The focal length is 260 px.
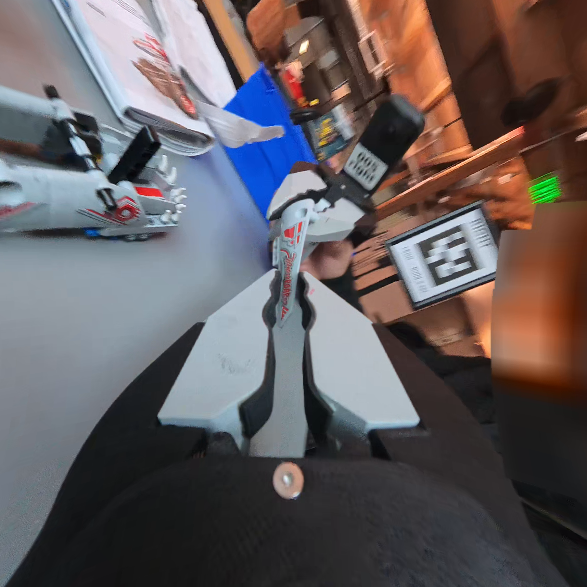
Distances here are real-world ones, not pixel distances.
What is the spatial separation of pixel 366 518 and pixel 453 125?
611.6 centimetres

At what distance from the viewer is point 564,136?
306.0 centimetres

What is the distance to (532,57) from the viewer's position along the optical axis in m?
2.877

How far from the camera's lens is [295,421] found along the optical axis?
0.793 ft

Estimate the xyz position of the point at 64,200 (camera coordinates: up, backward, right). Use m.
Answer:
(0.037, -0.105, -0.092)

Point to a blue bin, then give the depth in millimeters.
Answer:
(263,170), 389 millimeters

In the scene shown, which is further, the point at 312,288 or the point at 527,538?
the point at 312,288

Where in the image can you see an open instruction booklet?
(147, 53)

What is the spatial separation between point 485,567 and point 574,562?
30.1 centimetres

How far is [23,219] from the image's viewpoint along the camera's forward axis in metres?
0.098

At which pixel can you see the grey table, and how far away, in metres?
[80, 324], 0.116 metres

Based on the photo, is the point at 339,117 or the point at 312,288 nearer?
the point at 312,288

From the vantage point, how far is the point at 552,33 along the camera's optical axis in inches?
110.03

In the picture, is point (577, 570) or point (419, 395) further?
point (577, 570)

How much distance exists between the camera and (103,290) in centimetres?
13.2

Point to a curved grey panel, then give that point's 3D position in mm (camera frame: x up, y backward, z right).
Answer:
[290,246], at (28, -157, -1)

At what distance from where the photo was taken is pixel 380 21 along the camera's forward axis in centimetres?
504.0

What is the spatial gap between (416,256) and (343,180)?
25.94 inches

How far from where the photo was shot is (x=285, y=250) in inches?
6.30

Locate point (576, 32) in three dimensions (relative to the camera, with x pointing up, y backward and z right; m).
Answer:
(2.582, -2.670, 2.804)

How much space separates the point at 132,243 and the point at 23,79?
98mm
